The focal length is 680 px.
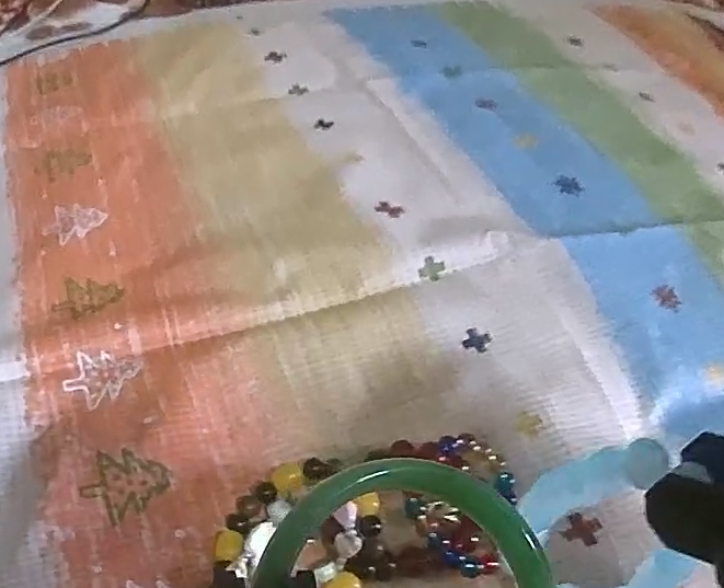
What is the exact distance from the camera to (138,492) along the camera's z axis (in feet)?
0.899

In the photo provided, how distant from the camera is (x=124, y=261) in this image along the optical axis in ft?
1.241

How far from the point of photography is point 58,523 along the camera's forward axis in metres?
0.256

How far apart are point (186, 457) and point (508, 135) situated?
0.350 meters

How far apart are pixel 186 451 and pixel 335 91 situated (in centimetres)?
33.8

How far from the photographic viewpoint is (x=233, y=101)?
19.99 inches

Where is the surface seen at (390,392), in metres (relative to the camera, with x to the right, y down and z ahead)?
(0.014, 0.048, 0.327)

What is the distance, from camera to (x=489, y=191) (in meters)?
0.448

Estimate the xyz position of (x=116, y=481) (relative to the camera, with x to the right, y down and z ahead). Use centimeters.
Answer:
(-10.9, 8.2, 27.6)

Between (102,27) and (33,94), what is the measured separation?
0.142 meters

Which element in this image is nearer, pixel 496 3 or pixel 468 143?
pixel 468 143

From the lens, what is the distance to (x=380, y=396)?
0.325m

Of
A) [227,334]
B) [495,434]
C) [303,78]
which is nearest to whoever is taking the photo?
[495,434]

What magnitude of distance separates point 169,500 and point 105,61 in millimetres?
437

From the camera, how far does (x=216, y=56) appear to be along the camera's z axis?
1.842 ft

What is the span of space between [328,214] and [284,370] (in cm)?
12.3

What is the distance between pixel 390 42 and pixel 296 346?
382 mm

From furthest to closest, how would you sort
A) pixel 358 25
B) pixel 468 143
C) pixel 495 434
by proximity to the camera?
pixel 358 25
pixel 468 143
pixel 495 434

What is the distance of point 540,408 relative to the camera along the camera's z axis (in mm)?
326

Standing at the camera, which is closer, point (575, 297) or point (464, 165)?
point (575, 297)

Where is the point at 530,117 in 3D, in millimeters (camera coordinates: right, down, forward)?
(139, -147, 529)

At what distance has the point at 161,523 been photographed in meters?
0.264

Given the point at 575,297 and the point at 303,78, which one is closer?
the point at 575,297
